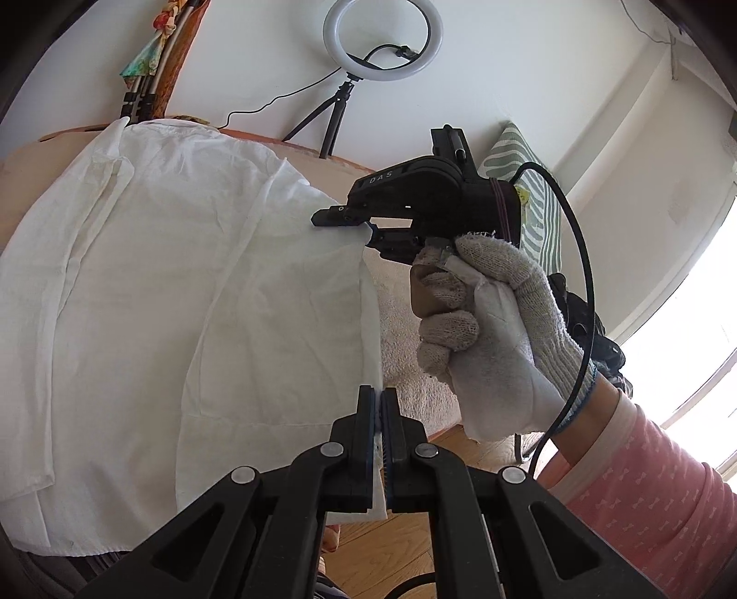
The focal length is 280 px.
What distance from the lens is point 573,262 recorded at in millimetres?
1299

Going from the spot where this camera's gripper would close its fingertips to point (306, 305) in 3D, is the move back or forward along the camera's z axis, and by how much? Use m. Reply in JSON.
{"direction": "forward", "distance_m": 0.075}

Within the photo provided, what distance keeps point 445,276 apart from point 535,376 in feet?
0.270

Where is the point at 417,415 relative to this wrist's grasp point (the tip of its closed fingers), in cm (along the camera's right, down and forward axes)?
(3.8, 4.5, 8.8)

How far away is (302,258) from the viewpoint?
233 millimetres

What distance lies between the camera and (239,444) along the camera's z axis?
12.9 cm

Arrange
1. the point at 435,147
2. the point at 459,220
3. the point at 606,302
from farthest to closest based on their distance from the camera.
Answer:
the point at 606,302 > the point at 435,147 > the point at 459,220

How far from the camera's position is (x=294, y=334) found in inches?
7.48

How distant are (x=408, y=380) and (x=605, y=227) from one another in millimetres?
1631

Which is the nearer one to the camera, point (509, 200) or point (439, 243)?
point (509, 200)

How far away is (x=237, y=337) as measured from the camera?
0.172m

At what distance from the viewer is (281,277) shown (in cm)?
21.7

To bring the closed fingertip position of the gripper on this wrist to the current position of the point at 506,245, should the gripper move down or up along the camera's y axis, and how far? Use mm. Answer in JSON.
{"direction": "up", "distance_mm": 78}

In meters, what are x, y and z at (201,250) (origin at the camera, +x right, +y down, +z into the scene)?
(-0.142, -0.056, 0.200)

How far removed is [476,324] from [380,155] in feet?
2.364

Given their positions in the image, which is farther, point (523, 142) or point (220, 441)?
point (523, 142)

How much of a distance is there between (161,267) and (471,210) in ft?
0.746

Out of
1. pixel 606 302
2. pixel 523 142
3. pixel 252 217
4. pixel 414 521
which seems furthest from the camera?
pixel 606 302

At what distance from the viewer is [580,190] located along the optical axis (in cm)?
103.3

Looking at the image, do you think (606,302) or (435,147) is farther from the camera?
(606,302)

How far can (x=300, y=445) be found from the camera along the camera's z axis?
0.469ft

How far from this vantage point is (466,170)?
0.178 meters

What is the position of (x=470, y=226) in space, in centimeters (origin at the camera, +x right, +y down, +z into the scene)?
(6.6, -6.2, 17.4)

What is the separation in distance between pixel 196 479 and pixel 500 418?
16.9 cm

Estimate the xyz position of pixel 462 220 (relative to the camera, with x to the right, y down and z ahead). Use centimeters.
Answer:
(6.1, -6.5, 17.5)

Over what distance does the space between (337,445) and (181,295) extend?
16.1cm

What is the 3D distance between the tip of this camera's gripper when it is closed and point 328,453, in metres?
0.057
